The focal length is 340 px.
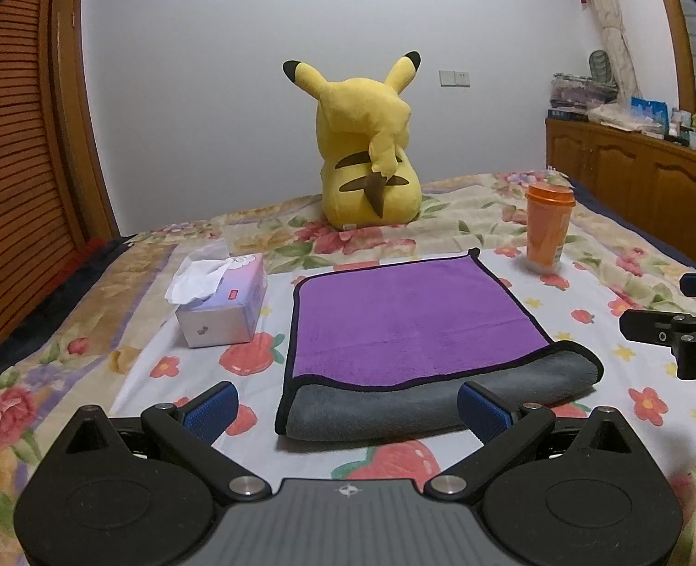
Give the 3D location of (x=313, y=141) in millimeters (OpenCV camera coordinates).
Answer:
(-173, -715, 1615)

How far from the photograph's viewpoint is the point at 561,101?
4.776 feet

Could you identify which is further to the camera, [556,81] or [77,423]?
[556,81]

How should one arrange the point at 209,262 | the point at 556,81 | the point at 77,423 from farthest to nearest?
1. the point at 556,81
2. the point at 209,262
3. the point at 77,423

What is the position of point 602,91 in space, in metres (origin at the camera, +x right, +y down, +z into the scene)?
(1.358, -1.065, 1.231)

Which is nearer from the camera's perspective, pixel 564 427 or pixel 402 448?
pixel 564 427

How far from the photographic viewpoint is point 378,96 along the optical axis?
2.107 ft

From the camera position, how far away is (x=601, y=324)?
34.8cm

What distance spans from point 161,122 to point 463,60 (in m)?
1.610

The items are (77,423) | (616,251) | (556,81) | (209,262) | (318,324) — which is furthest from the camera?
(556,81)

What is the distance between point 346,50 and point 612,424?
180.3cm

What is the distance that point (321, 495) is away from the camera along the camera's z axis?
5.5 cm

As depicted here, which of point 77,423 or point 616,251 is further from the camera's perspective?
point 616,251

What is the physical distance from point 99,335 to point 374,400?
0.469 meters

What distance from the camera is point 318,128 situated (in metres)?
0.749

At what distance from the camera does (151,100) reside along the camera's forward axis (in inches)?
54.16

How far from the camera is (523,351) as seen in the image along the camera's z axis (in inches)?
12.87

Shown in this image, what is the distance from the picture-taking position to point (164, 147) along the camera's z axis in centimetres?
150.8

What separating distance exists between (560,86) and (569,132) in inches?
11.43

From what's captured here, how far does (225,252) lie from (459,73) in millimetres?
1671

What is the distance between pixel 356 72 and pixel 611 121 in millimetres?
1274

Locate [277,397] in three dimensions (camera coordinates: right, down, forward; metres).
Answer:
(-0.068, 0.110, 0.314)

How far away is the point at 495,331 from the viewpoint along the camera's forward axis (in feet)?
1.193
